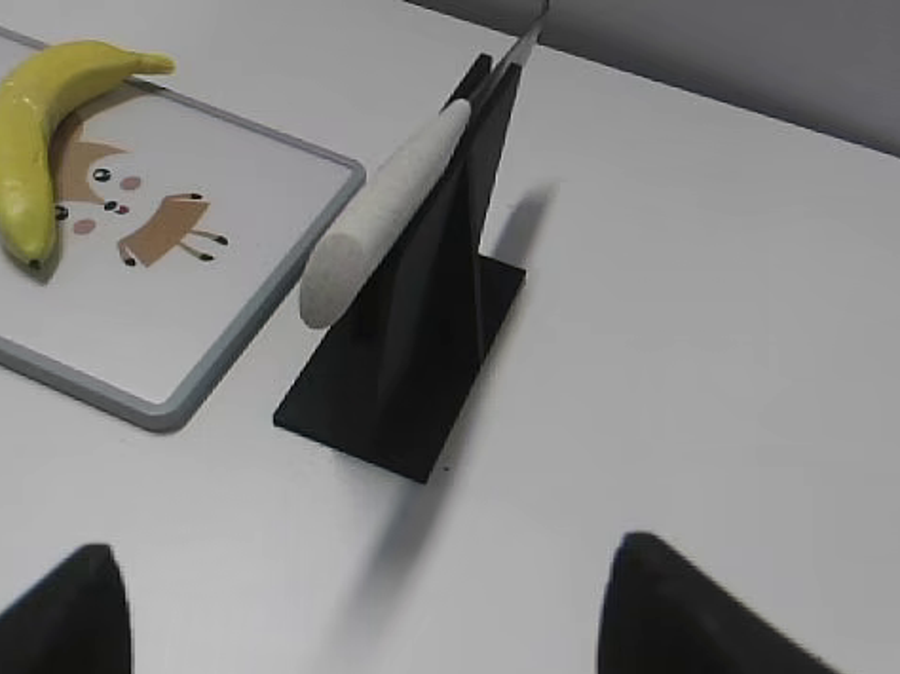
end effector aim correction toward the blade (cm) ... right: 7.6 and up: 5.1
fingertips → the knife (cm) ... 20.3
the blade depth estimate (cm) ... 42.9
